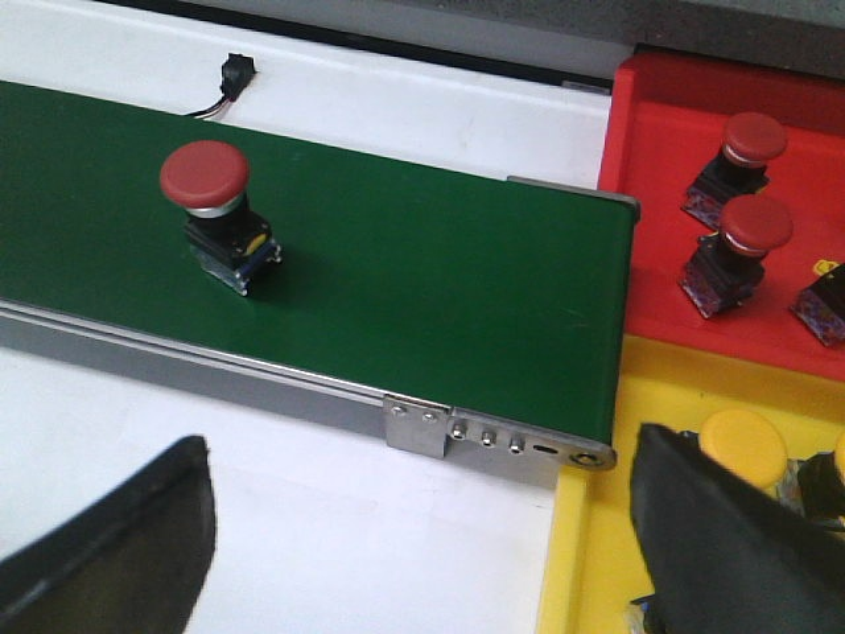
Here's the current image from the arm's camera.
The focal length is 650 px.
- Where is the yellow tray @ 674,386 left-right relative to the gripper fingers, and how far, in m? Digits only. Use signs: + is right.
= +0.146
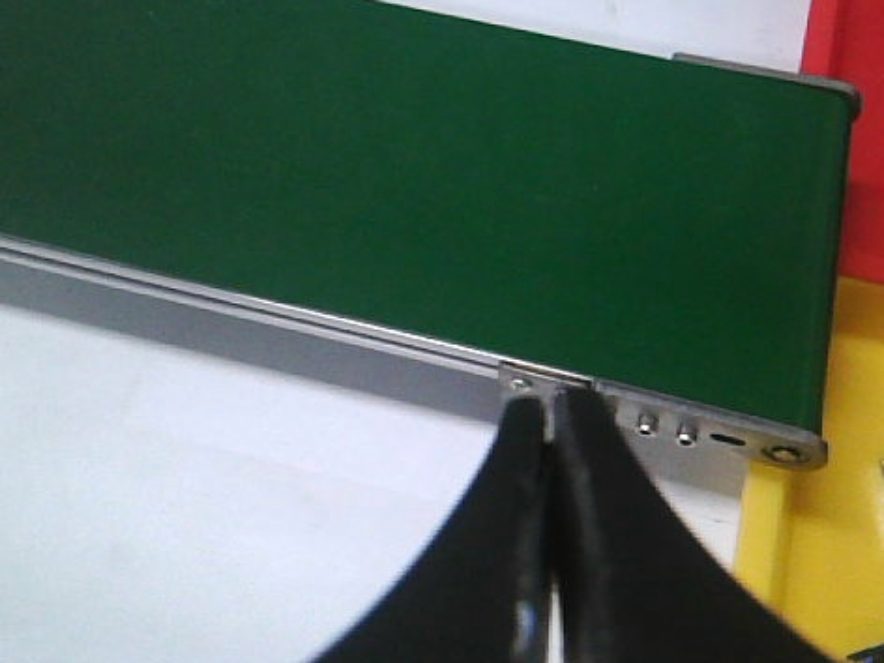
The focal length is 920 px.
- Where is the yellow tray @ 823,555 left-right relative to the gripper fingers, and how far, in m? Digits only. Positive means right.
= +0.098
